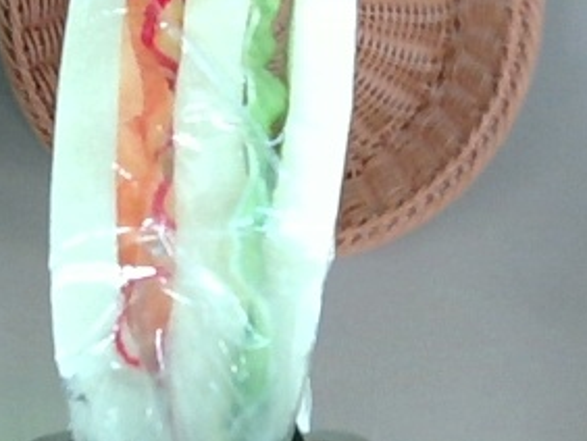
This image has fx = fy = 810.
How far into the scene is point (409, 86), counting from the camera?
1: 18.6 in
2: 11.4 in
1
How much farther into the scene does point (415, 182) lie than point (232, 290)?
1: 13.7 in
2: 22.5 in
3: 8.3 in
1
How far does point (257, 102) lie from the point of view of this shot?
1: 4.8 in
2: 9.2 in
1
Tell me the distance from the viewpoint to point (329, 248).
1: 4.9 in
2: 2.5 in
1
